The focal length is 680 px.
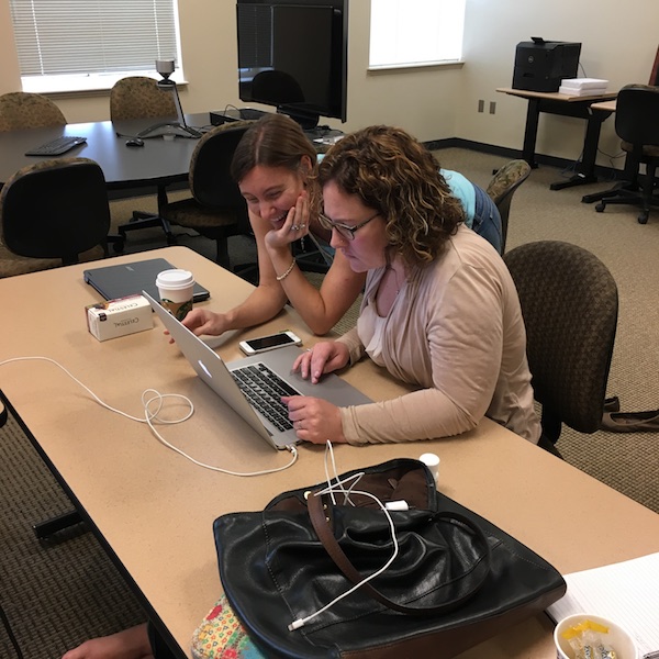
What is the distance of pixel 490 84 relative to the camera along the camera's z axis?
6.53 metres

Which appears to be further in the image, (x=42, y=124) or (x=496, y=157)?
(x=496, y=157)

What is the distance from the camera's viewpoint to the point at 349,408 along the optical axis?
1217mm

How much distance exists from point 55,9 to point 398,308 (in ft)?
14.8

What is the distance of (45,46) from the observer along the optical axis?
187 inches

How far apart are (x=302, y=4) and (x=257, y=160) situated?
2244 millimetres

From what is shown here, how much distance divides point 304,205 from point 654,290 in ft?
9.01

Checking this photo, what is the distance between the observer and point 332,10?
3.35 m

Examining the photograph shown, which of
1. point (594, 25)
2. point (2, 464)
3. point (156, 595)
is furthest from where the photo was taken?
point (594, 25)

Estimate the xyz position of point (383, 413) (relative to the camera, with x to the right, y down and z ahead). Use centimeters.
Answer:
(10, 15, 119)

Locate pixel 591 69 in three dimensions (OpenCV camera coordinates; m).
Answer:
(2.19, -2.17, 5.65)

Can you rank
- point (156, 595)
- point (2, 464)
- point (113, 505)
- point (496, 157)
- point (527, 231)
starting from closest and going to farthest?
point (156, 595)
point (113, 505)
point (2, 464)
point (527, 231)
point (496, 157)

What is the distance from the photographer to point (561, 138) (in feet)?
19.7

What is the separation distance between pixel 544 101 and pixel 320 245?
449 cm

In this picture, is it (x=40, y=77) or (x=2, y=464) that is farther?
(x=40, y=77)

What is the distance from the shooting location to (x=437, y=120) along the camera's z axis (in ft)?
22.6

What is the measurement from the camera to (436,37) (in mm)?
6539

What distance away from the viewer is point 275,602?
792 millimetres

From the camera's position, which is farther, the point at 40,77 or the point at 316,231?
the point at 40,77

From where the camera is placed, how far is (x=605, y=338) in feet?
4.62

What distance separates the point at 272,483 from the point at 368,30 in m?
5.73

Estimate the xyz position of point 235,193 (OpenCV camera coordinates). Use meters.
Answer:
(-0.45, -0.65, 3.26)

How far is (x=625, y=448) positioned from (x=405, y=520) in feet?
5.97
